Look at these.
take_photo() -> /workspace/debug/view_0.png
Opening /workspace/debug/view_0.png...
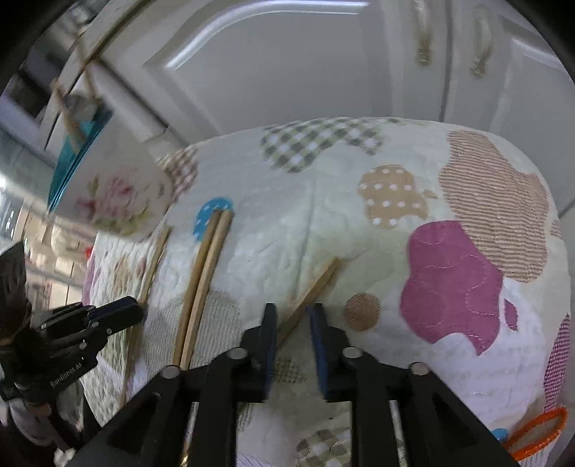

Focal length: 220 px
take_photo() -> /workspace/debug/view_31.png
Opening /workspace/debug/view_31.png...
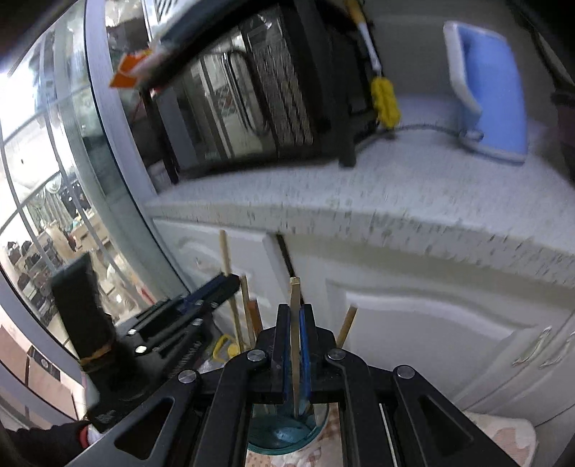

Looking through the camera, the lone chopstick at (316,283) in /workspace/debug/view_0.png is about 13cm away.
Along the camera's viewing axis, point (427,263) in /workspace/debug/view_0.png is 11cm out.
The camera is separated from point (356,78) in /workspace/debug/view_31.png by 31cm.
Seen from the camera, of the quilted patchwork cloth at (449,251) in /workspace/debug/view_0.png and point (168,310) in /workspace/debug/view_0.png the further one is point (168,310) in /workspace/debug/view_0.png.
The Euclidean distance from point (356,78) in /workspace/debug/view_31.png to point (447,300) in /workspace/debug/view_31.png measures 41cm.
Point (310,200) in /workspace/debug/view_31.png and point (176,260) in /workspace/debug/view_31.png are 56cm apart.
